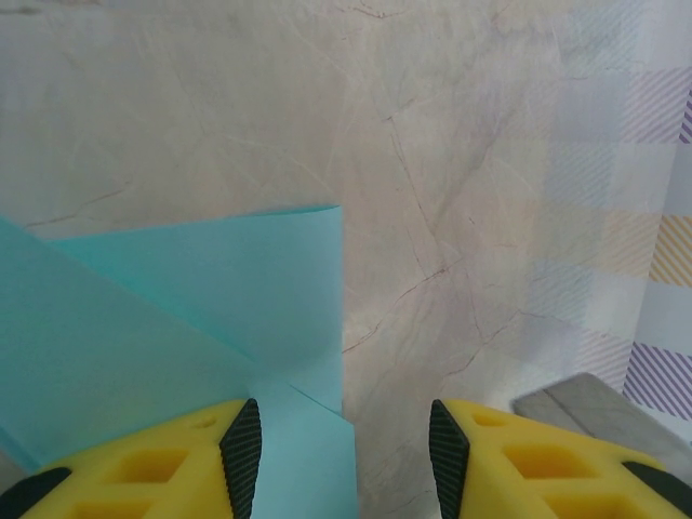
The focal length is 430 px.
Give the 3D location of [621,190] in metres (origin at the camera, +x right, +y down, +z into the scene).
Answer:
(0.211, -0.053, 0.316)

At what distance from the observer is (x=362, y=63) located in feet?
0.33

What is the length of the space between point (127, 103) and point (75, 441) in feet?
0.18

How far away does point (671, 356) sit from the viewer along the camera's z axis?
549 millimetres

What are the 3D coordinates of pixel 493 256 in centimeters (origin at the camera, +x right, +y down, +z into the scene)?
(6.3, -0.2, 17.4)

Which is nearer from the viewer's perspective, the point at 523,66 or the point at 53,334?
the point at 53,334

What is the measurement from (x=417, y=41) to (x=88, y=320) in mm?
102

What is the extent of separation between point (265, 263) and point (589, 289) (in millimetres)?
292

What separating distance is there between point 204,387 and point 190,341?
0.45 inches

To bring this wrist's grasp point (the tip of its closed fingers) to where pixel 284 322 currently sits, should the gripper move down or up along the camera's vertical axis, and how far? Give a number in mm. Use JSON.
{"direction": "up", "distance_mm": 21}

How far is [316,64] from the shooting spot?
3.56 inches

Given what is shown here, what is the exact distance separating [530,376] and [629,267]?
241 mm

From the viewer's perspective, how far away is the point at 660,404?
0.57 metres

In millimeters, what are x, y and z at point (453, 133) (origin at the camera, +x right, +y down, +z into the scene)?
(36, -40, 134)

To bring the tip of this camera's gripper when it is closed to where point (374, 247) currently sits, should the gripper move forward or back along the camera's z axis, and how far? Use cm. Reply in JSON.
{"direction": "forward", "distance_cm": 2.4}

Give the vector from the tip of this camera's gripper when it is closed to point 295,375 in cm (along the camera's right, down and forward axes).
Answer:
(-1.2, -0.7, 1.2)

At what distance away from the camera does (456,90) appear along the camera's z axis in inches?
5.14

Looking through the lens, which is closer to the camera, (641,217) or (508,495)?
(508,495)

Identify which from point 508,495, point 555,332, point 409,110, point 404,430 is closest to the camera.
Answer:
point 508,495

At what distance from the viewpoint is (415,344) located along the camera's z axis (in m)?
0.14

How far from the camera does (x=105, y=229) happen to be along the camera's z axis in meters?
0.07

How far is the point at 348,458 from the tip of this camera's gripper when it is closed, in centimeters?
4.3

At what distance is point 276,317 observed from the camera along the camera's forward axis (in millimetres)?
96

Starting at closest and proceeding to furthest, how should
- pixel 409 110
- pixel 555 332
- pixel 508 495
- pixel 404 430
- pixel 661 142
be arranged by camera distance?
pixel 508 495 → pixel 409 110 → pixel 404 430 → pixel 555 332 → pixel 661 142

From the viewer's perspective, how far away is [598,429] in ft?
0.31

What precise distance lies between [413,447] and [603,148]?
0.22m

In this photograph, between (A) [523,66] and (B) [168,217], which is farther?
(A) [523,66]
